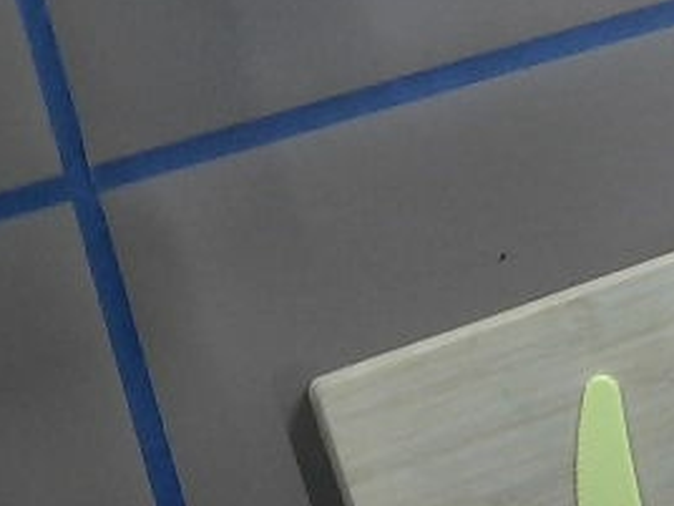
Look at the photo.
Measured from the camera, the spot at 323,436 is 40.6 cm away.
From the spot at 398,81 to the spot at 564,39 it is 6.4 cm.
Measured from the camera, the spot at 635,237 is 43.4 cm away.
The spot at 401,265 is at a depth of 41.9 cm.
A straight line from the spot at 222,401 to the spot at 401,265 would be 7.9 cm long.
Going straight from the spot at 640,341 to the spot at 635,237 covers 3.9 cm.
